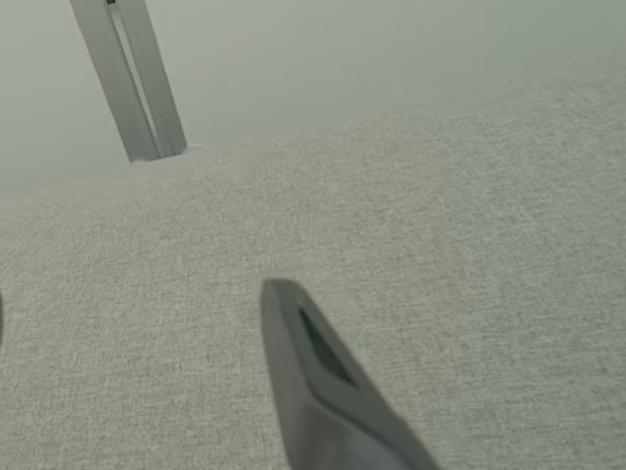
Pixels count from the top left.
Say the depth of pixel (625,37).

787 mm

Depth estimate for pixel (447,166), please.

386 mm

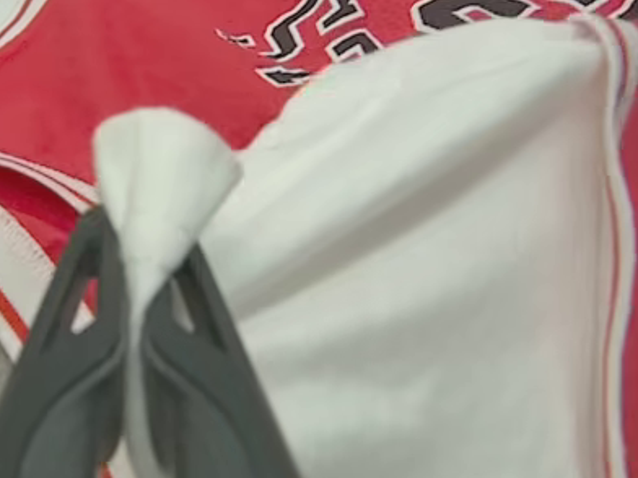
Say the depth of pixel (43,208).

204 mm

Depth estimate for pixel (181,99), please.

246 mm

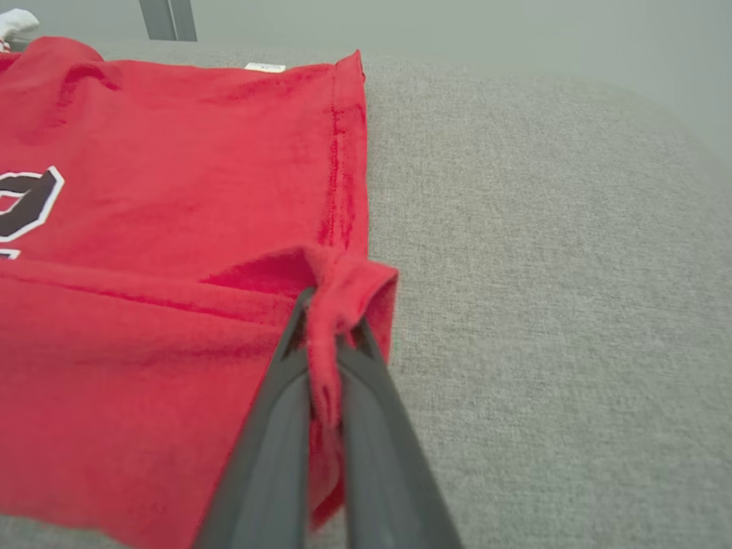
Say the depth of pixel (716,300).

198 mm

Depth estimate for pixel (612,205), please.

229 mm

